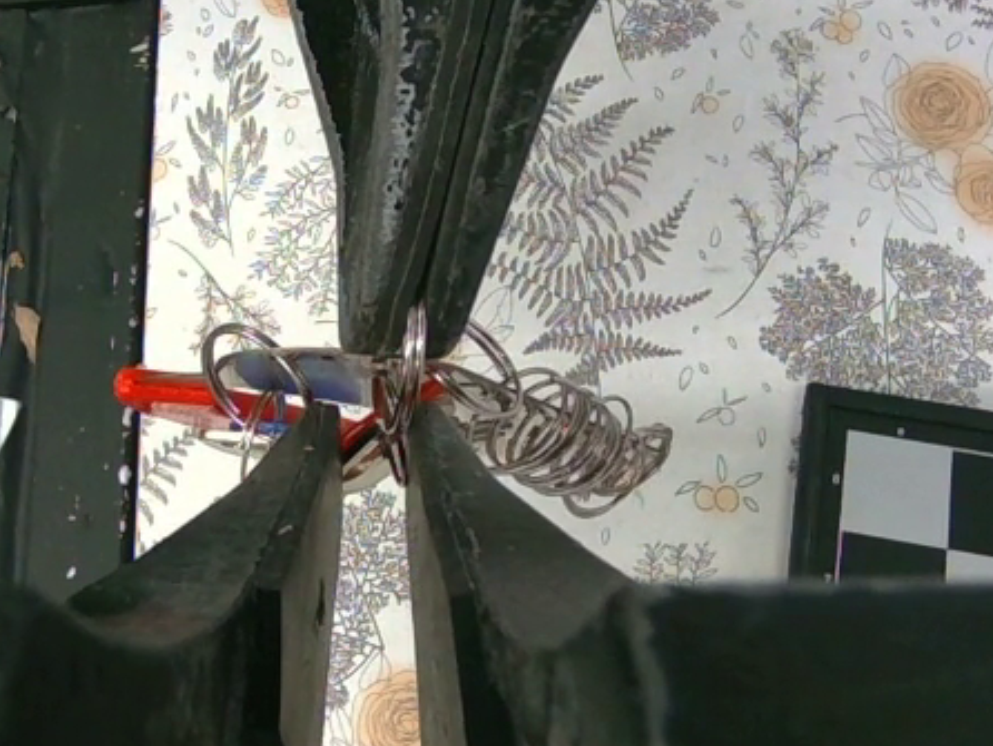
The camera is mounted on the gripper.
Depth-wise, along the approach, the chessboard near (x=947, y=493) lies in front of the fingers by 8.3 centimeters.
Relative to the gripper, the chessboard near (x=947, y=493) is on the right.
